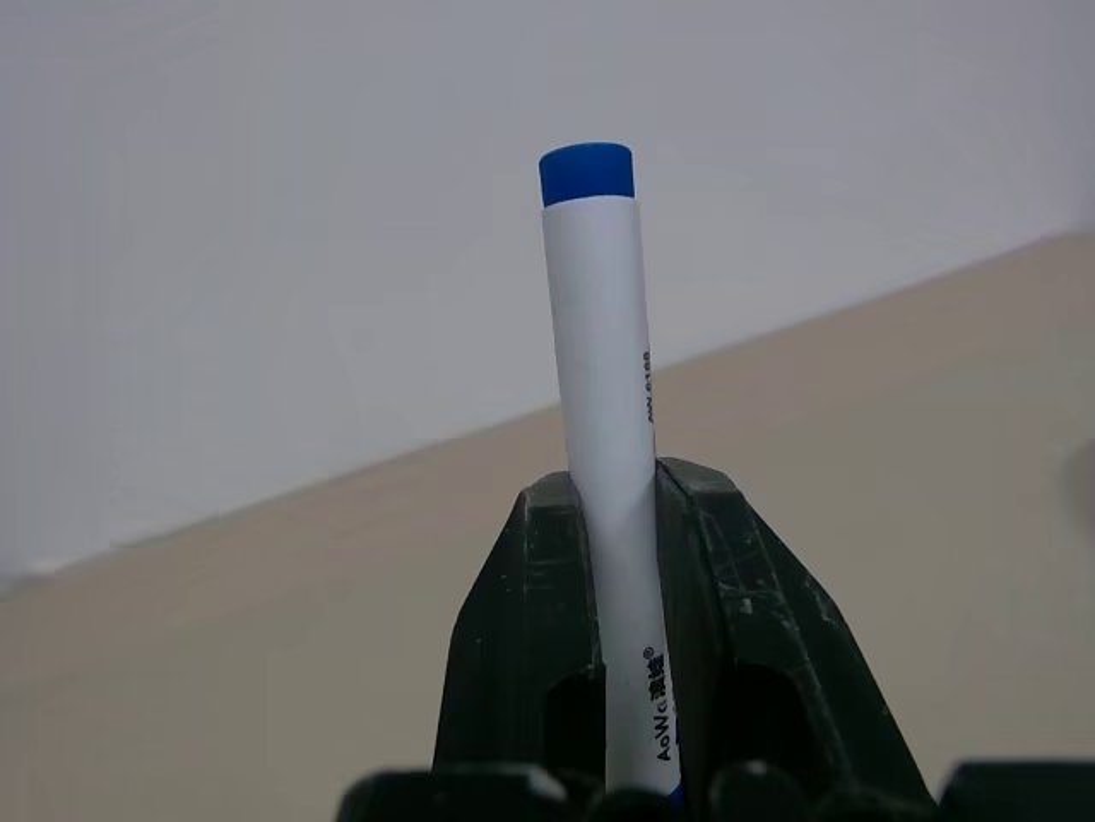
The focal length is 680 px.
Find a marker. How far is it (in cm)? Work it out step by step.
Pixel: (587, 180)
Edges: (571, 473), (654, 466)
Apparent size = sqrt((654 - 571)**2 + (473 - 466)**2) = 83 px
Physical size ~ 1.1 cm
Depth = focal length * physical size / apparent size = 680 * 1.1 / 83 = 9.0 cm
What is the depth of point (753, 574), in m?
0.067
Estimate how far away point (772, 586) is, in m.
0.066
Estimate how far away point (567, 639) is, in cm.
6.2
